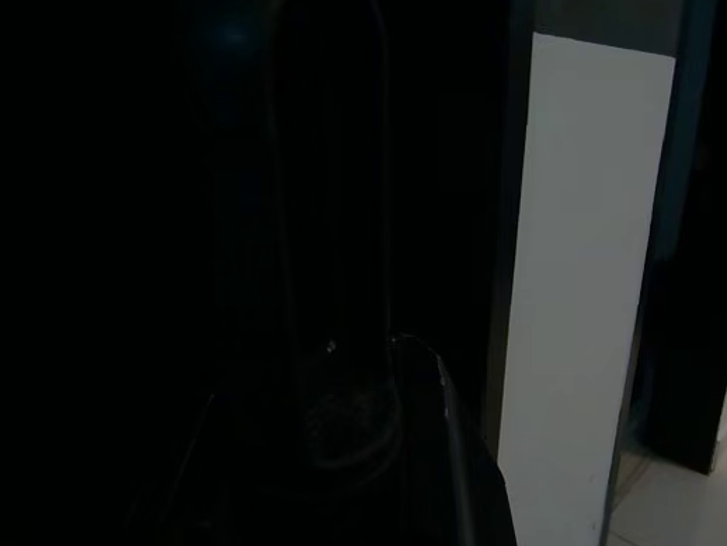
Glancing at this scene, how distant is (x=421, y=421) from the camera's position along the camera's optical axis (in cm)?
7.4

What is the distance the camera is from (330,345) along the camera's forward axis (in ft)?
0.241

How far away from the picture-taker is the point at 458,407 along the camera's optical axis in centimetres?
7.7

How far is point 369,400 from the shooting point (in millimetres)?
74

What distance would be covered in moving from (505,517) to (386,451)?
0.052 ft

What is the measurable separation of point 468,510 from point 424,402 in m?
0.016

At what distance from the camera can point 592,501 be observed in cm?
74.8

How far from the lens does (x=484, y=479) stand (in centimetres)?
6.8

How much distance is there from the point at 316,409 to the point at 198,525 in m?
0.019

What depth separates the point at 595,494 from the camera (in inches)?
29.60

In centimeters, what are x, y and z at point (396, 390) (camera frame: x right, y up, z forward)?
(0.4, -1.6, 7.6)

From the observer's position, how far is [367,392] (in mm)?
74

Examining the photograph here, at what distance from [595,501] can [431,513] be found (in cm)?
81.0

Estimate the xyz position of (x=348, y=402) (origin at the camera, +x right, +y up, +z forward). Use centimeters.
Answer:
(-0.2, -1.6, 7.2)

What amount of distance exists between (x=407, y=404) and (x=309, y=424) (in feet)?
0.045

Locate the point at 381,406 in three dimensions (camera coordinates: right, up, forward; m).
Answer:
(0.002, -0.017, 0.074)

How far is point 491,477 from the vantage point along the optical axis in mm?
69
